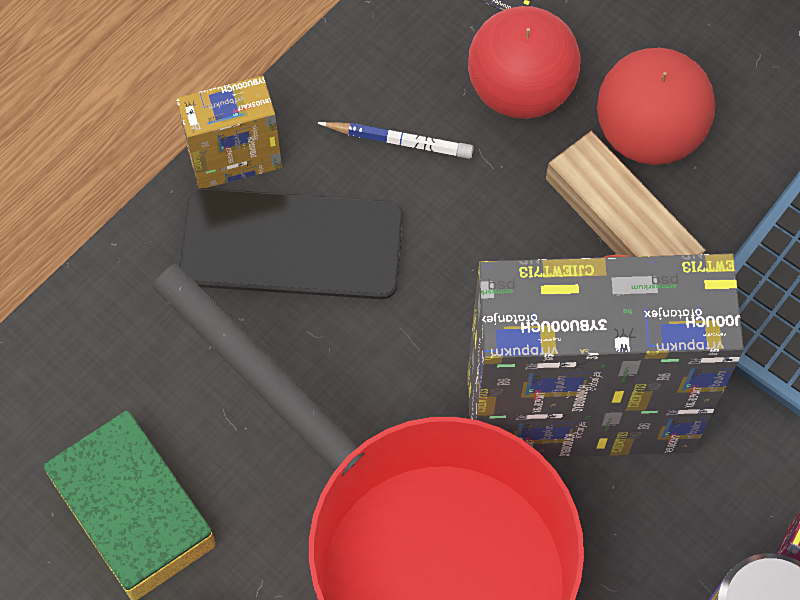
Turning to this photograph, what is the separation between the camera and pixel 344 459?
3.881 feet

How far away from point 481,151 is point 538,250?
0.288ft

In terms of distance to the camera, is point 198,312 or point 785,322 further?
point 785,322

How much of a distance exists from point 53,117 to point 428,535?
101.1 cm

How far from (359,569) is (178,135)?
952 mm

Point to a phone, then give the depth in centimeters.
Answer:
[292, 243], 133.1 centimeters

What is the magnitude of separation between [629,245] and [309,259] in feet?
0.737

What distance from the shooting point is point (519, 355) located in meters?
1.091

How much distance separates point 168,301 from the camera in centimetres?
120.1

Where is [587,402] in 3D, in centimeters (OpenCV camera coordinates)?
(11.7, 6.4, 117.4)

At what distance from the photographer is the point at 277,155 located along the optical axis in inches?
52.80

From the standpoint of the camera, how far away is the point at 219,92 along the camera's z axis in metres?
1.289

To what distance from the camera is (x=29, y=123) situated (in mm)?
2105

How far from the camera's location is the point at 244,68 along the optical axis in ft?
6.994

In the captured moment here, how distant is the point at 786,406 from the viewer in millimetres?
1293

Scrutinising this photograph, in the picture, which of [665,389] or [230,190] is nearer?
[665,389]

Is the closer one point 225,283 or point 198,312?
point 198,312

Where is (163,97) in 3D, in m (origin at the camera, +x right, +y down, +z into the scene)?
(-0.267, -0.228, 2.118)

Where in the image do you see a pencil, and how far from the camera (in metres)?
(403, 139), 1.361 metres
